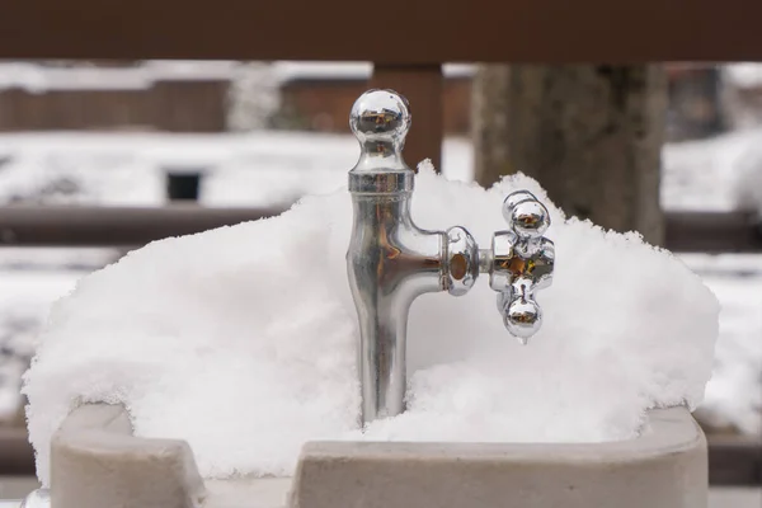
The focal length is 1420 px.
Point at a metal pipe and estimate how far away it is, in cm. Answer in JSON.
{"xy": [423, 255], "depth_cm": 66.2}
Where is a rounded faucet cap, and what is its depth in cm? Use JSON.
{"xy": [381, 117], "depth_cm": 64.4}
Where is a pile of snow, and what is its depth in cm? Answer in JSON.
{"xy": [299, 332], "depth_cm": 67.7}
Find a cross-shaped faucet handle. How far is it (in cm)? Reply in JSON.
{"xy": [508, 263], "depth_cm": 65.2}
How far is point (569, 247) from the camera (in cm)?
71.5
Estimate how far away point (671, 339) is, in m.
0.661
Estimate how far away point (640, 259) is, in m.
0.687
